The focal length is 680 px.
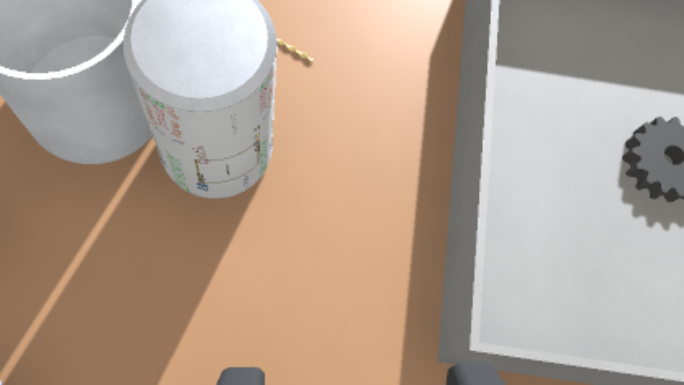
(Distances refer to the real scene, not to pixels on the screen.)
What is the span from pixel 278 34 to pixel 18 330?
0.769 feet

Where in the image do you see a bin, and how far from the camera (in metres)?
(571, 194), 0.417 metres

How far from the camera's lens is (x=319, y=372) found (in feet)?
1.20

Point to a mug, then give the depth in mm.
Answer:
(49,26), 390 mm

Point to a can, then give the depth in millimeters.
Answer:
(205,82), 282 millimeters

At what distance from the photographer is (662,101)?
1.463 feet

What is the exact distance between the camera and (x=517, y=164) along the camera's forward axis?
419mm

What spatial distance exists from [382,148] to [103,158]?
16.6 centimetres

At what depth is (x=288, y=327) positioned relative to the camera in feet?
1.22

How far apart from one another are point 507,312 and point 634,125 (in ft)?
0.49

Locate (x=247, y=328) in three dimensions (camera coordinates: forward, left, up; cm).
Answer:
(37.0, 5.2, -7.6)

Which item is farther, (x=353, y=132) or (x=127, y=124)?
(x=353, y=132)

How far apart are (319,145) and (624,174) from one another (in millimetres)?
189

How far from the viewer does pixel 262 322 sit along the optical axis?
14.65 inches

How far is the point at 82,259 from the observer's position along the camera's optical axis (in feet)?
1.22

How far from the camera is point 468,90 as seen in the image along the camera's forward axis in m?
0.41

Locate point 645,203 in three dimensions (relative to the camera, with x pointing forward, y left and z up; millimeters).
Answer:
(420, -184, -7)

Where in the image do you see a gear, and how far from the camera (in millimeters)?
(681, 155), 423 millimeters

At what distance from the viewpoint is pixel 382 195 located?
0.41 meters

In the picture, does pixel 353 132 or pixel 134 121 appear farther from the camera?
pixel 353 132
